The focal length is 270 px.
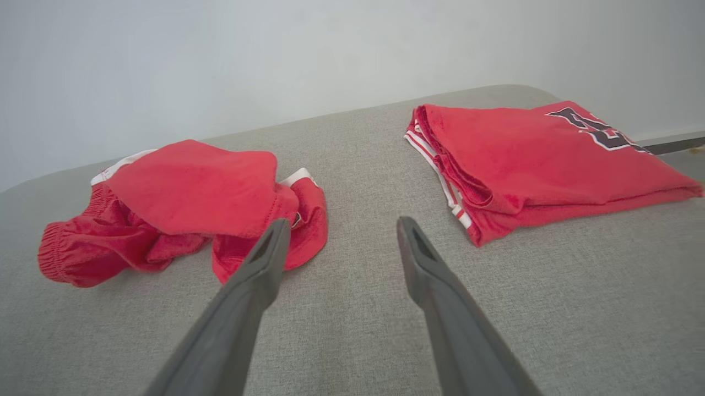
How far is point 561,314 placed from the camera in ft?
0.552

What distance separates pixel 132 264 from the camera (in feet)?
0.689

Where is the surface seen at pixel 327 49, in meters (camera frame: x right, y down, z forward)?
(-0.050, -0.332, 0.519)

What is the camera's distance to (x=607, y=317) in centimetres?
16.3

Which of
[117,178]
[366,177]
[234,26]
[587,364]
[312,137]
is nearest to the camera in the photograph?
[587,364]

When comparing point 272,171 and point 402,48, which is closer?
point 272,171

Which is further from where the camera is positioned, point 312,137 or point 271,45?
point 271,45

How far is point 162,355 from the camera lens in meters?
0.186

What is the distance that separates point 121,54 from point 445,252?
687 mm

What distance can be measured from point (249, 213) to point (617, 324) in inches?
9.90

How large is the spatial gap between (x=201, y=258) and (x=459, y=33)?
59.2cm

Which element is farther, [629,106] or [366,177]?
[629,106]

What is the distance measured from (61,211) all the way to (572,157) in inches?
22.77

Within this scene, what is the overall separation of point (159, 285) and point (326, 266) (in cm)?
14.4

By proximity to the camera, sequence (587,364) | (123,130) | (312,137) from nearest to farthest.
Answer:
1. (587,364)
2. (312,137)
3. (123,130)

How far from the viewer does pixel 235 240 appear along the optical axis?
20.0 cm

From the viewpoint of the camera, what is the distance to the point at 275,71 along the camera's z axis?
53.8 cm

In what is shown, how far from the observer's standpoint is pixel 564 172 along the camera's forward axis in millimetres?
223

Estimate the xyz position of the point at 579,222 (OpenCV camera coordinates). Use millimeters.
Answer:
(180, 3, 208)

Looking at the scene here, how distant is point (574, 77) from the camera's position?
0.574 meters

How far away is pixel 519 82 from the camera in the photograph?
0.575m

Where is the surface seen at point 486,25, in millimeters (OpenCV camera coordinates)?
(258, -376, 506)

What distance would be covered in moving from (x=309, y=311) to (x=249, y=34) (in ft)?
1.760
